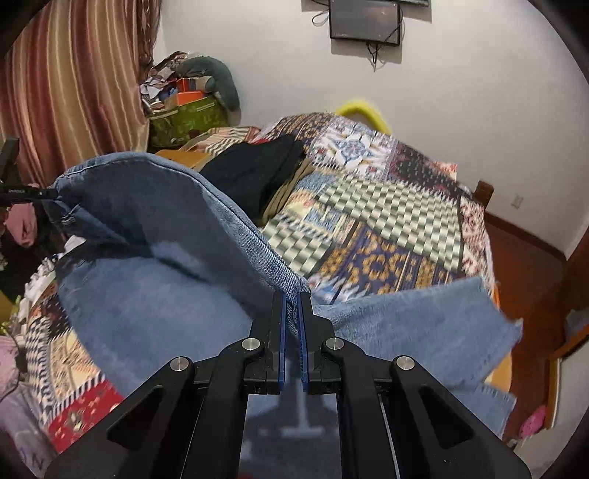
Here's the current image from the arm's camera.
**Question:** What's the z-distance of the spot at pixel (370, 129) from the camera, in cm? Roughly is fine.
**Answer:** around 58 centimeters

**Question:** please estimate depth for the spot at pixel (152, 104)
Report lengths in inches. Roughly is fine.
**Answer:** around 48 inches

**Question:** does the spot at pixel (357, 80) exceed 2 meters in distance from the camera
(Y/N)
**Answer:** N

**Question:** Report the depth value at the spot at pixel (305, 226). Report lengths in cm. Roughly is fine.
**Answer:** around 34 centimeters

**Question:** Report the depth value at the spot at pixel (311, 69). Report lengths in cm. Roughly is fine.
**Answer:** around 107 centimeters

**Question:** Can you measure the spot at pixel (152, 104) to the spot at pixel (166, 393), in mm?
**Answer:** around 1884 millimeters

